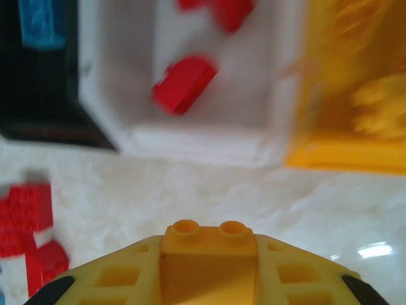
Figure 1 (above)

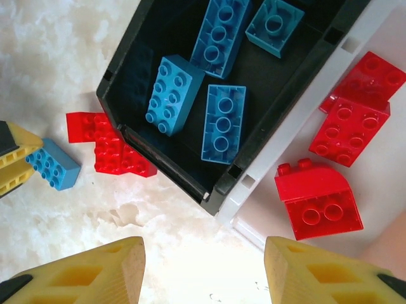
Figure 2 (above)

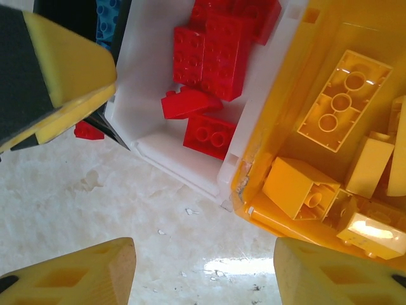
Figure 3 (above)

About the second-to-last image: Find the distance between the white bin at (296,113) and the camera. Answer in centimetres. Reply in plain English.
About 13.7 centimeters.

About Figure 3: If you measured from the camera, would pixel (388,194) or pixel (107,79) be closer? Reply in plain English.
That would be pixel (107,79).

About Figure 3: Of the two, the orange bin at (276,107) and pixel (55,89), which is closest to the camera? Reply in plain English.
The nearer one is pixel (55,89).

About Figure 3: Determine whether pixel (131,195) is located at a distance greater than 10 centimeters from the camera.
Yes.

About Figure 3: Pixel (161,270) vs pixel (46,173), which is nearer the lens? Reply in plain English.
I'd say pixel (161,270).

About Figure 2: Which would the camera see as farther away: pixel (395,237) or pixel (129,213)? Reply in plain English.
Pixel (129,213), it's more distant.

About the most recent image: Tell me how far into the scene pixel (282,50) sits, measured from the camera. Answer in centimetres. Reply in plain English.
13.9 centimeters from the camera.

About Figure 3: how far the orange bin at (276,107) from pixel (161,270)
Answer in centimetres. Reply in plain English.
About 25.0 centimeters.

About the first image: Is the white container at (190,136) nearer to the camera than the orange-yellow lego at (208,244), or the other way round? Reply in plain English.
The orange-yellow lego.

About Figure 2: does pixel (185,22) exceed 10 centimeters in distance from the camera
Yes.

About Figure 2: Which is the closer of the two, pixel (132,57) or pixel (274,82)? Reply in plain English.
Pixel (132,57) is closest.

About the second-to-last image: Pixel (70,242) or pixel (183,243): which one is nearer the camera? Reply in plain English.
I'd say pixel (183,243).

